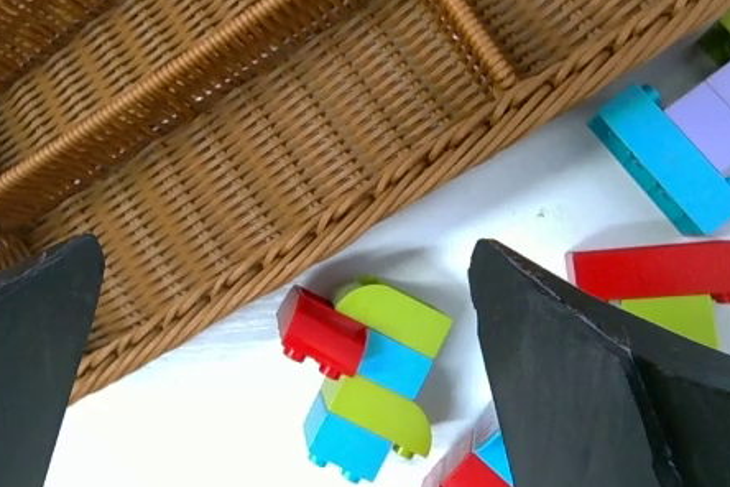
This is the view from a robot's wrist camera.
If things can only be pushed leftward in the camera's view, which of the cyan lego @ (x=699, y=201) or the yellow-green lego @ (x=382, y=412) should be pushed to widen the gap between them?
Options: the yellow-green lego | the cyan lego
the yellow-green lego
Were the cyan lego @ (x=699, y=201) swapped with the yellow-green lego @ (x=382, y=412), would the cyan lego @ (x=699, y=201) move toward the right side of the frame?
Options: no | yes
no
